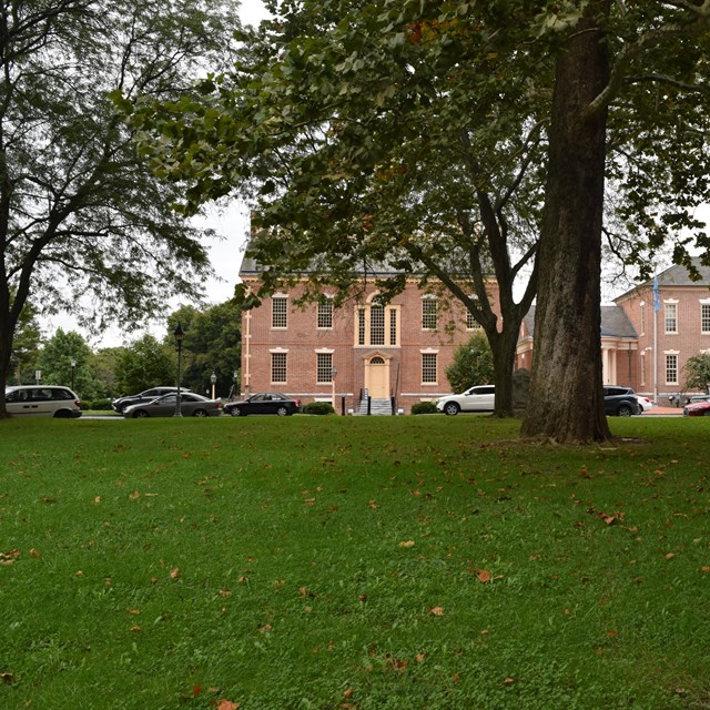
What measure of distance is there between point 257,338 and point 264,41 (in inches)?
1402

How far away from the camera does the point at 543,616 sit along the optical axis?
4.88 m

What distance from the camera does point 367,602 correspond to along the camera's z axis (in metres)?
5.16

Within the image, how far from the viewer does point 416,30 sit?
897cm

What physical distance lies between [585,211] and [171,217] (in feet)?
42.6

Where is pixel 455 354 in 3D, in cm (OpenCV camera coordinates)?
(671, -4, 4956)

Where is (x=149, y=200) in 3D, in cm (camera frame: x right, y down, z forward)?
(-556, -418, 2003)

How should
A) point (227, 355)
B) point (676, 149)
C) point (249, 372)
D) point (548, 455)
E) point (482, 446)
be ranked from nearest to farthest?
point (548, 455) < point (482, 446) < point (676, 149) < point (249, 372) < point (227, 355)

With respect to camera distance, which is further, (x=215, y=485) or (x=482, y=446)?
(x=482, y=446)

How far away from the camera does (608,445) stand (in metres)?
11.9

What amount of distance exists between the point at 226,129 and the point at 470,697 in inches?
221

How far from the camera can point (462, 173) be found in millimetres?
20703

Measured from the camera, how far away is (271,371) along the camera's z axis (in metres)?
53.1

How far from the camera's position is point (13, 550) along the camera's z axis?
247 inches

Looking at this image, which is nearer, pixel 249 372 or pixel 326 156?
pixel 326 156

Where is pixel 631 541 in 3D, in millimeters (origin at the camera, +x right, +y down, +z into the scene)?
(2336, 1578, 6258)

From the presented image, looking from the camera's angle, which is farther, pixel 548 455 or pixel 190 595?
pixel 548 455

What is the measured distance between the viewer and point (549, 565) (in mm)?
5754

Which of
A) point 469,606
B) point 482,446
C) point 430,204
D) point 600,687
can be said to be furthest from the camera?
point 430,204

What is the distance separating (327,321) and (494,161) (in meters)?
35.7

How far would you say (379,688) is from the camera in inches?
158

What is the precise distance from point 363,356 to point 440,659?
49.2 metres

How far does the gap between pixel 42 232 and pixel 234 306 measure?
15315 mm
